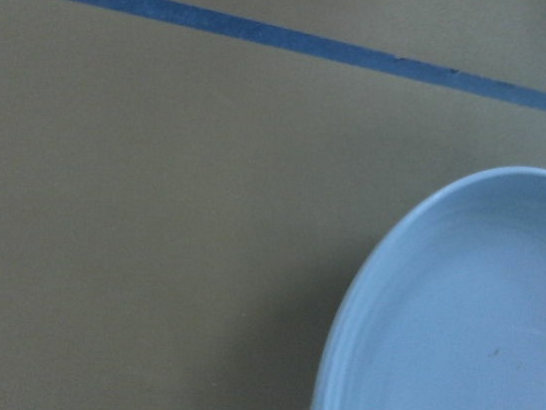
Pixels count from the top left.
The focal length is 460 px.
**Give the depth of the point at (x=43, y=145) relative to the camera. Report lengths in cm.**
17.7cm.

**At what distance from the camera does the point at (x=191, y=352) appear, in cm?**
18.5cm.

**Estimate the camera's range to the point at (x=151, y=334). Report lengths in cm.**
18.1cm.

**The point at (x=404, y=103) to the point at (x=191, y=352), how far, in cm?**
14.6cm.

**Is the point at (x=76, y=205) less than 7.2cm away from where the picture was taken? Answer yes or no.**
No.

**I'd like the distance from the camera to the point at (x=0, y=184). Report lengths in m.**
0.172m.

